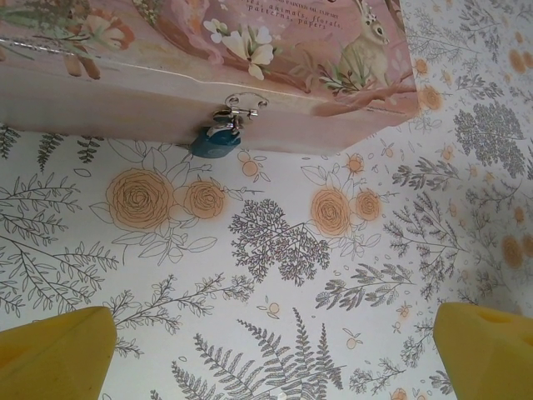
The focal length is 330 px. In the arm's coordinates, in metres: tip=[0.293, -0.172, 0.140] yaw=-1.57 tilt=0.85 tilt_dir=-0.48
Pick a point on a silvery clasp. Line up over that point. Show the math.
Silvery clasp: pixel (239, 107)
Going straight down, the gripper lands at: (180, 305)
Gap right in the image ≈ 0.007 m
Gap up in the image ≈ 0.099 m
Image right, in the arm's axes = (cos(yaw), sin(yaw)) = (cos(-1.57), sin(-1.57)) = (0.001, -1.000)
Image up, in the arm's axes = (-sin(yaw), cos(yaw)) = (1.000, 0.001)
Move = gap right * image right + gap up * image up = 0.007 * (0.001, -1.000) + 0.099 * (1.000, 0.001) = (0.099, -0.007) m
Target = tip + move = (0.293, -0.172) + (0.099, -0.007) = (0.392, -0.179) m
Distance to move = sqrt(0.099^2 + (-0.007)^2) = 0.099 m
Already lined up (within 0.02 m)? 0.099 >= 0.02, so no
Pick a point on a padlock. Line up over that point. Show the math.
Padlock: pixel (215, 142)
Going straight down, the gripper lands at: (180, 305)
Gap right in the image ≈ 0.004 m
Gap up in the image ≈ 0.093 m
Image right, in the arm's axes = (cos(yaw), sin(yaw)) = (cos(-1.57), sin(-1.57)) = (0.001, -1.000)
Image up, in the arm's axes = (-sin(yaw), cos(yaw)) = (1.000, 0.001)
Move = gap right * image right + gap up * image up = 0.004 * (0.001, -1.000) + 0.093 * (1.000, 0.001) = (0.093, -0.004) m
Target = tip + move = (0.293, -0.172) + (0.093, -0.004) = (0.386, -0.176) m
Distance to move = sqrt(0.093^2 + (-0.004)^2) = 0.093 m
Already lined up (within 0.02 m)? 0.093 >= 0.02, so no
